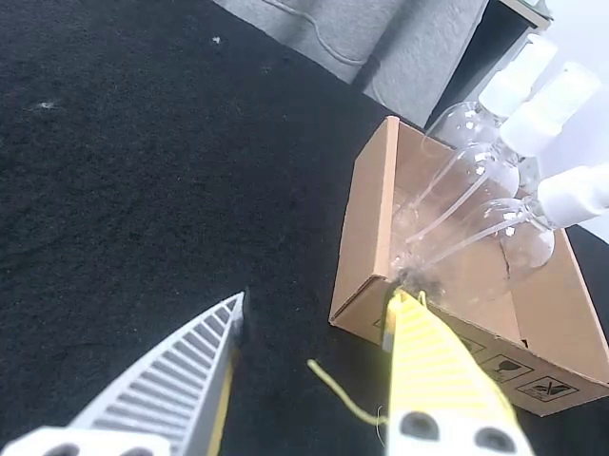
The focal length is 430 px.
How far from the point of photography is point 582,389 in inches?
8.97

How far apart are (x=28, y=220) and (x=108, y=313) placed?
5.6cm

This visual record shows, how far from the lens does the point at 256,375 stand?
198 millimetres

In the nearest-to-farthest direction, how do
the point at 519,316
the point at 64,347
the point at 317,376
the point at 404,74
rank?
1. the point at 64,347
2. the point at 317,376
3. the point at 519,316
4. the point at 404,74

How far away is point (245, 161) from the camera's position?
27.6cm

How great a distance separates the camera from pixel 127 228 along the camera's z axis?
0.213m

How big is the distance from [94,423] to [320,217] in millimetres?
212

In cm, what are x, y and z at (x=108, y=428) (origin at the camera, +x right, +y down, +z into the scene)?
(-3.1, 3.5, 7.3)

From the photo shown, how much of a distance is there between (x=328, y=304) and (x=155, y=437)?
0.173 meters

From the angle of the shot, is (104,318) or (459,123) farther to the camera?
(459,123)

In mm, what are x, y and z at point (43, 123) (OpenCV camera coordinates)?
(-131, -52, 227)

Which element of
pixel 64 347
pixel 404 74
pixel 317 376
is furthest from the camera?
pixel 404 74

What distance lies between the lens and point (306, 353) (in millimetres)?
215

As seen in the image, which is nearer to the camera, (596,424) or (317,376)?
(317,376)

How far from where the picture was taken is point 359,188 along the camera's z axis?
11.23 inches

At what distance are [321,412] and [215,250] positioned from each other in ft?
0.312

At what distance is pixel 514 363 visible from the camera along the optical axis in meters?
0.224

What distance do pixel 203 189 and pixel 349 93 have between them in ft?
0.635

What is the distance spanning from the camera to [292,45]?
55.9cm

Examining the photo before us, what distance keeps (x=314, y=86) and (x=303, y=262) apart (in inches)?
7.09

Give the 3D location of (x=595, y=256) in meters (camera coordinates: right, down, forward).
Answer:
(0.279, 0.032, 0.401)

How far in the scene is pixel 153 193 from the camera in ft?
0.760
